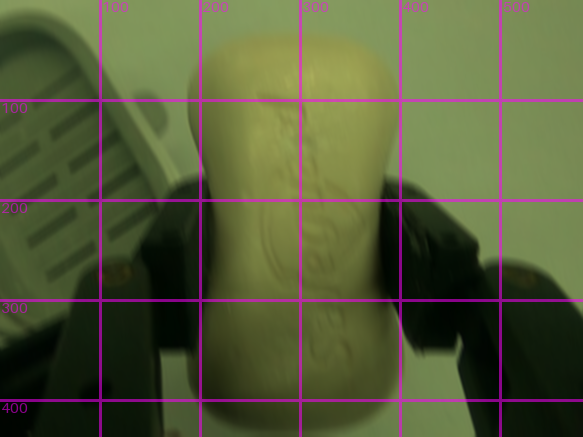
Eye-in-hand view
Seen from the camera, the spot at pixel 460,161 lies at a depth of 22 cm.
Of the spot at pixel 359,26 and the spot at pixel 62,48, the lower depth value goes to the spot at pixel 62,48.
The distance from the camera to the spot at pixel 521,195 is 23 cm.
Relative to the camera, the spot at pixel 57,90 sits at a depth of 15 cm.
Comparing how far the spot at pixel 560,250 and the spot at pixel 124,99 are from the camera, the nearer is the spot at pixel 124,99.
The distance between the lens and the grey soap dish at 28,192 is 15 cm.
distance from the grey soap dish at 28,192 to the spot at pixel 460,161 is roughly 21 cm
